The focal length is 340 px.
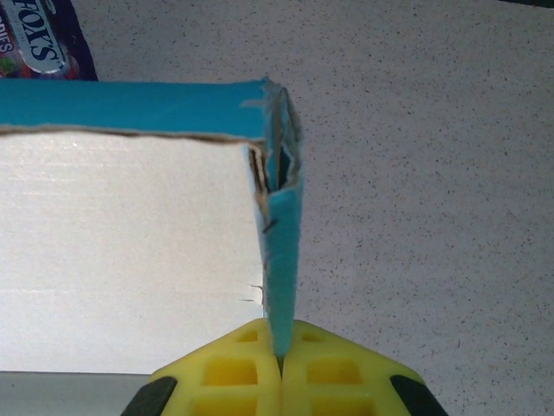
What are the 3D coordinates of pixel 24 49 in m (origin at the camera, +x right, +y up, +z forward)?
(-0.233, 0.147, 0.315)

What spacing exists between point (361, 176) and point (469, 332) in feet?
0.691

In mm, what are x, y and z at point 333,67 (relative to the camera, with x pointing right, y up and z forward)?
(67, 168, 410)

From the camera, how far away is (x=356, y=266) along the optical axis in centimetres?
36.6

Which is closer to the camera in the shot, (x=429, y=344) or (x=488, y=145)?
(x=429, y=344)

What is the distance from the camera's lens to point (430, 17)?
45.1 centimetres

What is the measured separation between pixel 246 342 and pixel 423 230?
356 mm

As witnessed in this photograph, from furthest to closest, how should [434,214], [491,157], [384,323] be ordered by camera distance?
[491,157] > [434,214] > [384,323]

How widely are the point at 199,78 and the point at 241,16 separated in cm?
9.7

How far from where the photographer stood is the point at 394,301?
14.37 inches

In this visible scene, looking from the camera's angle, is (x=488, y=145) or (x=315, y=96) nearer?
(x=315, y=96)

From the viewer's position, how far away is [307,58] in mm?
406

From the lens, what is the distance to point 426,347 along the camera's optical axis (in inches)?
14.21

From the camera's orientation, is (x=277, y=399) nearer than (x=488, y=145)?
Yes

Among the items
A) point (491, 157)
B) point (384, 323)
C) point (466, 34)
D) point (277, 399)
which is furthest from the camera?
point (466, 34)

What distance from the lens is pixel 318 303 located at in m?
0.351

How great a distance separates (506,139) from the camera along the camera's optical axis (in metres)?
0.433

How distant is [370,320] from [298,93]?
0.263m

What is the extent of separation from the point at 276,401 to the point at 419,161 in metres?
0.397

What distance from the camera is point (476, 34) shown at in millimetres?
458

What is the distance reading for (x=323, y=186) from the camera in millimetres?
377

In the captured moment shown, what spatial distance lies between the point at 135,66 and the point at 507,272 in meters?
0.481

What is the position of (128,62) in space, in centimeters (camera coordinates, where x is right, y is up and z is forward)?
(-16.0, 15.7, 36.8)
